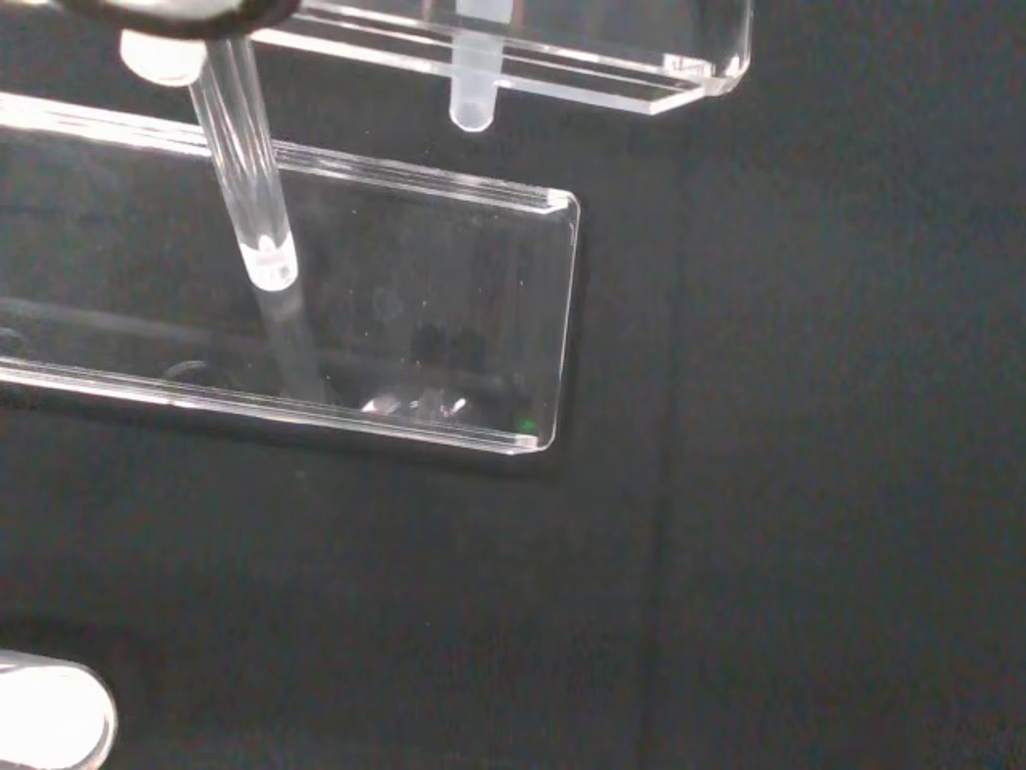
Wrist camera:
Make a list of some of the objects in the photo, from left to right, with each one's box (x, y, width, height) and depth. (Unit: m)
clear plastic tray: [0, 93, 579, 361]; 0.333 m
translucent plastic tube: [189, 38, 109, 254]; 0.227 m
clear plastic tray: [255, 0, 497, 114]; 0.151 m
translucent plastic tube: [450, 0, 63, 133]; 0.151 m

